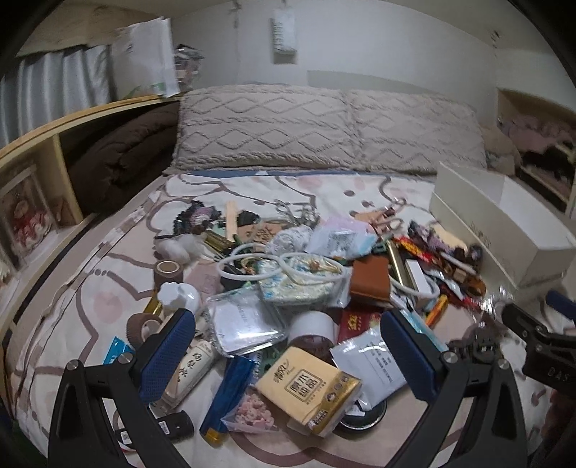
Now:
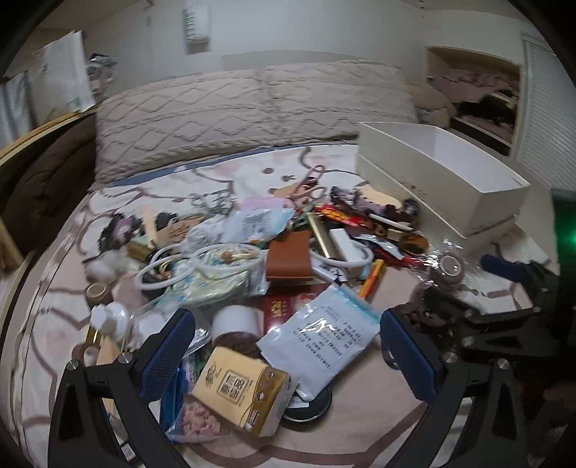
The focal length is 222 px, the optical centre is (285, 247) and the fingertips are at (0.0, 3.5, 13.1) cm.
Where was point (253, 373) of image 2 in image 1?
[327, 375]
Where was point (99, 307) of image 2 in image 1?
[172, 284]
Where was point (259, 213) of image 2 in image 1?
[344, 232]
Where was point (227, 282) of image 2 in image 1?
[315, 289]
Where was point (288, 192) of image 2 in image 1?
[370, 218]
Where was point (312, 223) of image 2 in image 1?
[391, 250]
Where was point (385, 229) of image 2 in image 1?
[452, 268]
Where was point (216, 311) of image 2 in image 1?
[297, 314]
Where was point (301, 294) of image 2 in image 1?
[374, 313]
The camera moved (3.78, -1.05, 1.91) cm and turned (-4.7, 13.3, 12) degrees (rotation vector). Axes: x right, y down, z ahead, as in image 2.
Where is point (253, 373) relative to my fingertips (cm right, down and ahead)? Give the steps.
In image 1: (327, 375)
Lens distortion: too large to triangulate
Estimated depth ≈ 14.2 cm
Right of the camera ≈ -2.4 cm
Down from the camera ≈ 9.2 cm
From the fingertips = (right, down, depth) − fingertips = (-2.4, 9.2, 14.2) − (0.0, 3.5, 13.1) = (-2.4, 5.7, 1.1) cm
Would closing now pinch that exact spot? no
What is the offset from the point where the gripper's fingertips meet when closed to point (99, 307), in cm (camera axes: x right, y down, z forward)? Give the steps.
In image 1: (172, 284)
Lens distortion: too large to triangulate
Estimated depth ≈ 16.2 cm
Right of the camera ≈ -19.3 cm
Down from the camera ≈ 6.2 cm
From the fingertips = (right, down, depth) − fingertips = (-19.3, 6.2, 16.2) − (0.0, 3.5, 13.1) = (-19.3, 2.7, 3.1) cm
Would closing now pinch that exact spot? no
